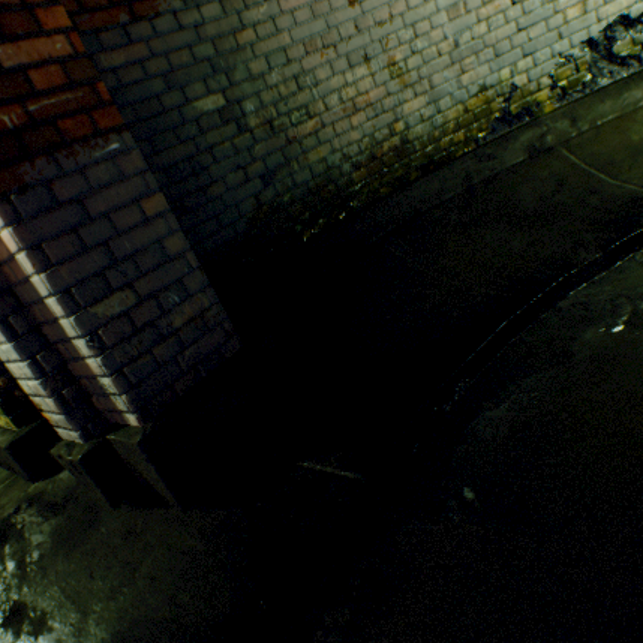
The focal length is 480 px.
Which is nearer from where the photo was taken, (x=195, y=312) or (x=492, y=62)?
(x=195, y=312)

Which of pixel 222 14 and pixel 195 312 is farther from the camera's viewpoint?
pixel 222 14

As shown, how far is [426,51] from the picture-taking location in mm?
3883

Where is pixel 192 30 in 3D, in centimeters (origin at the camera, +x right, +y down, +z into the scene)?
(-79, -174, 302)

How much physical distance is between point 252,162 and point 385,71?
4.33 ft

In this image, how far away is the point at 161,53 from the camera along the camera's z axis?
9.51 feet

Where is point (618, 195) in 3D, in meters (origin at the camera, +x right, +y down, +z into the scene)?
(1.97, -0.82, 3.41)

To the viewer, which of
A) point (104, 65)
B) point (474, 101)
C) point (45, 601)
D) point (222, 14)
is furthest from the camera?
point (474, 101)

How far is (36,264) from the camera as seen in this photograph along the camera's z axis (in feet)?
5.73

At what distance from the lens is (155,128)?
2.88 metres

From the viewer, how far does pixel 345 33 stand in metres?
3.62

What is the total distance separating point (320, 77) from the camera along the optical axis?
11.7ft

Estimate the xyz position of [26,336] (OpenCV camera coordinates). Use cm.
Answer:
(-124, 7, 194)

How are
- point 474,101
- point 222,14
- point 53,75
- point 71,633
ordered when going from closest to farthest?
point 71,633 < point 53,75 < point 222,14 < point 474,101

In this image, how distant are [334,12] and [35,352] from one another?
3.07m

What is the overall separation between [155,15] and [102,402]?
2.25 meters

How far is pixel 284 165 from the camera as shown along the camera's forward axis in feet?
11.3

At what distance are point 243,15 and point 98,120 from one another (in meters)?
1.72

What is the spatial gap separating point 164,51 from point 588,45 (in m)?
3.25

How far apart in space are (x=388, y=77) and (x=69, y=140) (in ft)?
8.72

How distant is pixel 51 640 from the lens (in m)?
1.57

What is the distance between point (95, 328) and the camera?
6.16ft
